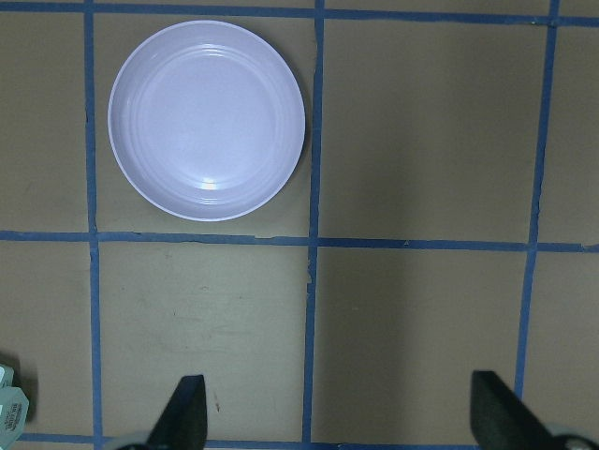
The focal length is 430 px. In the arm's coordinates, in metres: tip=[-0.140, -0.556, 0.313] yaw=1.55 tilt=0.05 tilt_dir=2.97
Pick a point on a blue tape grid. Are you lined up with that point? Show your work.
Blue tape grid: at (316, 243)
Going straight down, the gripper lands at: (313, 260)
Error right in the picture: about 0.005 m
Error up in the picture: about 0.019 m
Picture right, in the arm's axes = (cos(yaw), sin(yaw)) = (cos(1.55), sin(1.55)) = (0.021, 1.000)
Picture up, in the arm's axes = (-sin(yaw), cos(yaw)) = (-1.000, 0.021)
Move = error right * picture right + error up * picture up = 0.005 * (0.021, 1.000) + 0.019 * (-1.000, 0.021) = (-0.019, 0.005) m
Goal = tip + move = (-0.140, -0.556) + (-0.019, 0.005) = (-0.159, -0.551) m
Length of the move = sqrt((-0.019)^2 + 0.005^2) = 0.01965 m
Lined up (within 0.02 m)? 0.01965 < 0.02, so yes
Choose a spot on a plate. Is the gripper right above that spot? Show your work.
Plate: at (207, 117)
Going straight down, the gripper lands at: (313, 260)
Error right in the picture: about -0.110 m
Error up in the picture: about 0.158 m
Picture right, in the arm's axes = (cos(yaw), sin(yaw)) = (cos(1.55), sin(1.55)) = (0.021, 1.000)
Picture up, in the arm's axes = (-sin(yaw), cos(yaw)) = (-1.000, 0.021)
Move = error right * picture right + error up * picture up = -0.110 * (0.021, 1.000) + 0.158 * (-1.000, 0.021) = (-0.160, -0.107) m
Goal = tip + move = (-0.140, -0.556) + (-0.160, -0.107) = (-0.300, -0.663) m
Length of the move = sqrt((-0.160)^2 + (-0.107)^2) = 0.192 m
Lined up (within 0.02 m)? 0.192 >= 0.02, so no
